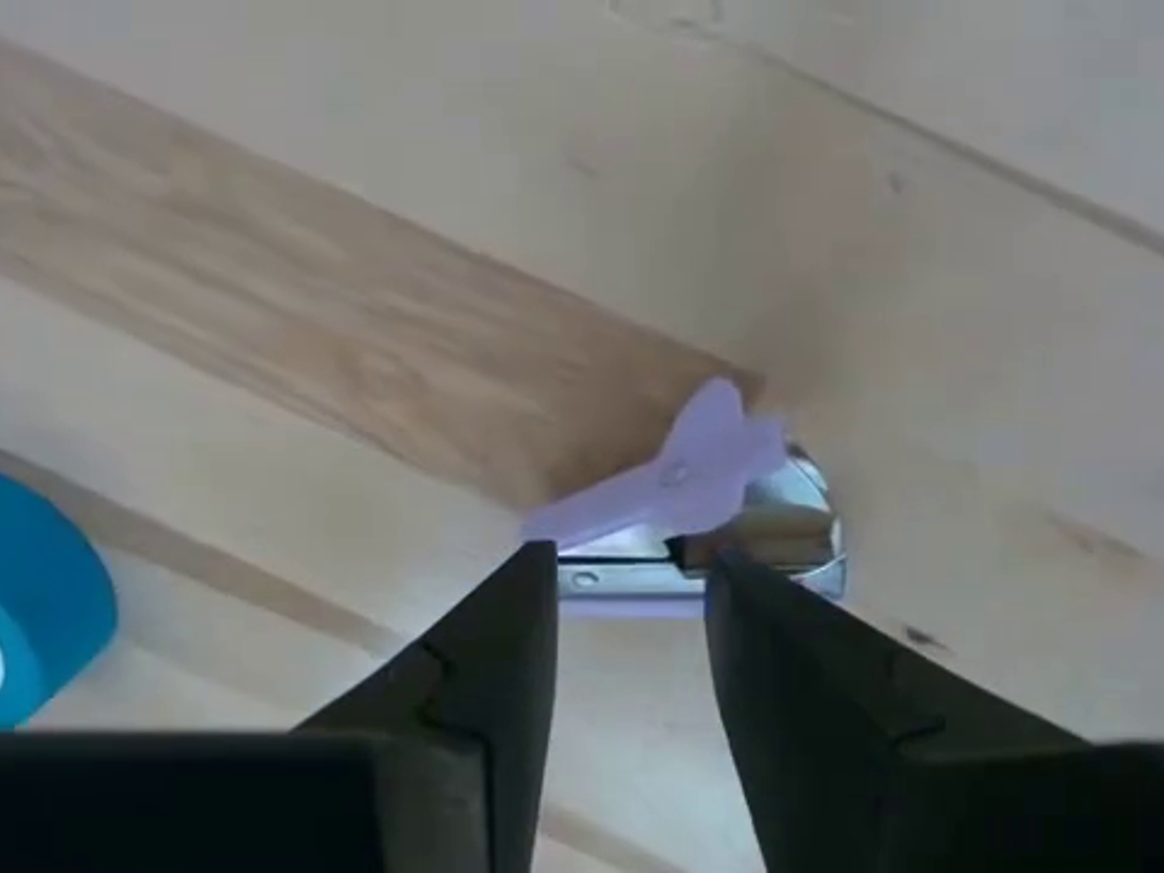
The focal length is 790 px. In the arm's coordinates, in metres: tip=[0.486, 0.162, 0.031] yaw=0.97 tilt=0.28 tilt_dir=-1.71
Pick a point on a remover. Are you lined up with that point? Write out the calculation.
Remover: at (685, 508)
Going straight down, the gripper lands at: (657, 494)
Gap right in the image ≈ 0.005 m
Gap up in the image ≈ -0.002 m
Image right, in the arm's axes = (cos(yaw), sin(yaw)) = (cos(0.97), sin(0.97)) = (0.565, 0.825)
Image up, in the arm's axes = (-sin(yaw), cos(yaw)) = (-0.825, 0.565)
Move = gap right * image right + gap up * image up = 0.005 * (0.565, 0.825) + (-0.002) * (-0.825, 0.565) = (0.004, 0.003) m
Goal = tip + move = (0.486, 0.162) + (0.004, 0.003) = (0.490, 0.165) m
Distance to move = sqrt(0.004^2 + 0.003^2) = 0.005 m
Lined up (within 0.02 m)? 0.005 < 0.02, so yes
